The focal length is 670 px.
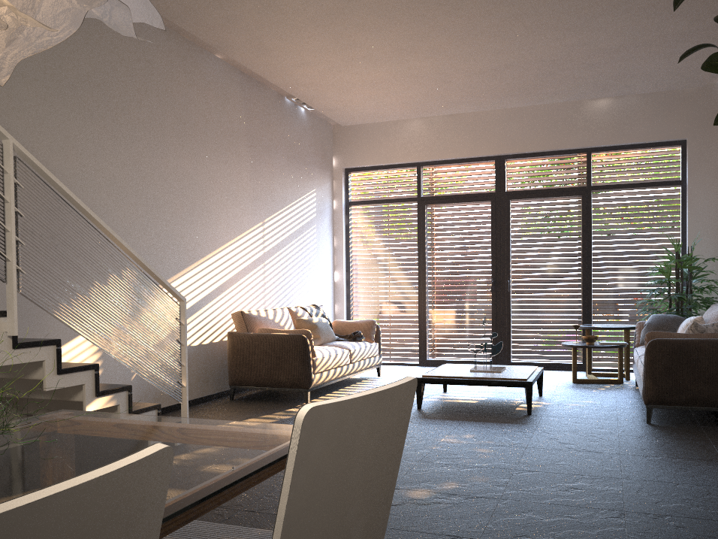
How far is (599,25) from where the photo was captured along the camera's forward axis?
6.08m

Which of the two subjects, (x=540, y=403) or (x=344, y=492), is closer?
(x=344, y=492)

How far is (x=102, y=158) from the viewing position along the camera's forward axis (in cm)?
537

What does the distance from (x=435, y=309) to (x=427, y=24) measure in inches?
177

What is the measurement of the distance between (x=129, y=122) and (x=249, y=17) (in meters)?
1.35

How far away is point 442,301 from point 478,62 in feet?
11.8

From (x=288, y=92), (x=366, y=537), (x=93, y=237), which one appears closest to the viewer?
(x=366, y=537)

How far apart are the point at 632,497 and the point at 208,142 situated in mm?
5132

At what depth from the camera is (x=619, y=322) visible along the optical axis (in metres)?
8.66

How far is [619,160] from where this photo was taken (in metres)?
8.73

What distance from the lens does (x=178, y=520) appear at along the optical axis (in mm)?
1232

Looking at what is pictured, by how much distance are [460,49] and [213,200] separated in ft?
9.42

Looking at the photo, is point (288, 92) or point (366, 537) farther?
point (288, 92)

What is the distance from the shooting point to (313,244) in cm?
919

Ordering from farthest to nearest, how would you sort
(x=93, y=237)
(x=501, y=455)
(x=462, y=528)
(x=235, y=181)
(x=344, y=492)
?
1. (x=235, y=181)
2. (x=501, y=455)
3. (x=93, y=237)
4. (x=462, y=528)
5. (x=344, y=492)

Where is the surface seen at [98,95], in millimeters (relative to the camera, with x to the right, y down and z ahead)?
(-2072, -1384, 5355)

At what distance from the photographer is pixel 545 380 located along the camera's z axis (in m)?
7.92

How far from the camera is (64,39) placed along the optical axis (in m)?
1.44

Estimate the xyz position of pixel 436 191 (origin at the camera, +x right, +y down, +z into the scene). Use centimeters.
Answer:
(110, -111, 956)

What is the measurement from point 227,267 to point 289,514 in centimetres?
616

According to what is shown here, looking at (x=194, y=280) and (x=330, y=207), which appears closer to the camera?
(x=194, y=280)

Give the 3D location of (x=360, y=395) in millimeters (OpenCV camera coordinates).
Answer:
(2, 224, 1171)

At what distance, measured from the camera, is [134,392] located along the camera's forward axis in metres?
5.60
